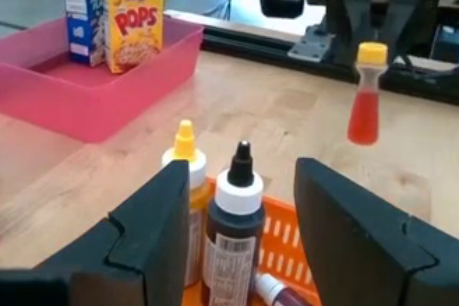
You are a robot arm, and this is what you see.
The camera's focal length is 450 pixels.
direction to move the yellow cap at (x=371, y=51) to reach the orange bin at (x=279, y=253), left or right: left
From the dropper bottle at (x=183, y=148), the spot where the orange bin at (x=279, y=253) is lies, in the camera's frame, 6.5 centimetres right, 7.8 centimetres down and 4.2 centimetres forward.
The way the orange bin at (x=279, y=253) must go, vertically in the frame, to land at the yellow cap at (x=371, y=51) is up.
